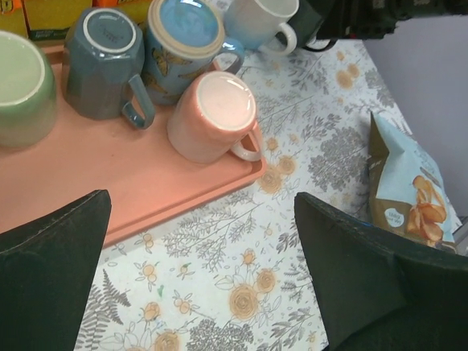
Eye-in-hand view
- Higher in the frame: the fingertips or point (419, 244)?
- In the frame, the fingertips appear higher than point (419, 244).
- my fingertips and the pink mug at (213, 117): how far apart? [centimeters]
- The fingertips are 19.1 centimeters from the pink mug at (213, 117).
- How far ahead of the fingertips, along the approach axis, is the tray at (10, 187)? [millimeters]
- About 99 millimeters along the axis.
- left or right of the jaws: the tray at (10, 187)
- left
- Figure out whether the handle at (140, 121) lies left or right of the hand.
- left
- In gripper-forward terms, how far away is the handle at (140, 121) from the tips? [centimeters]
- That'd be 18.2 centimeters.
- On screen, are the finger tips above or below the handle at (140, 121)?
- In the picture, the finger tips are below the handle at (140, 121).
